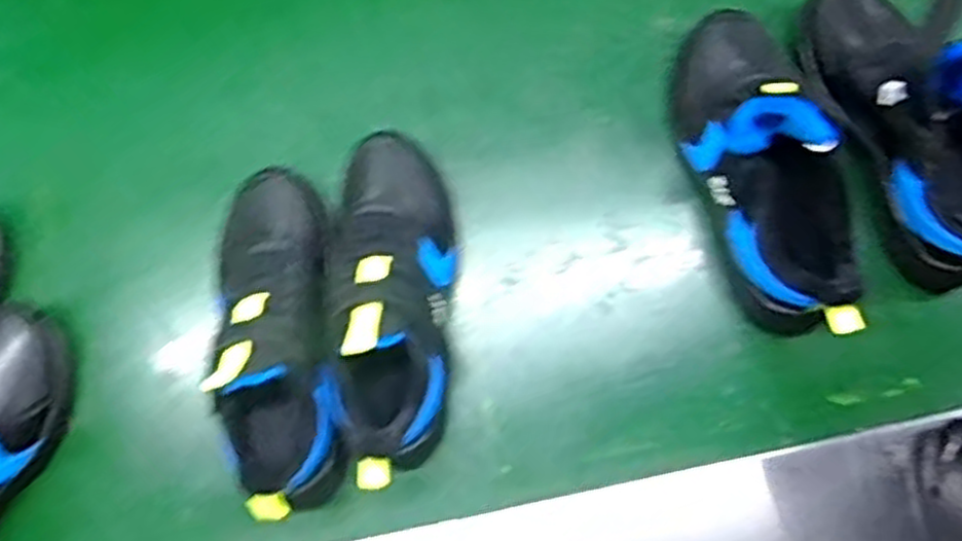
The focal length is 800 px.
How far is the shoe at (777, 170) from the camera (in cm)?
60.2
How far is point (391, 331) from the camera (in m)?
0.57
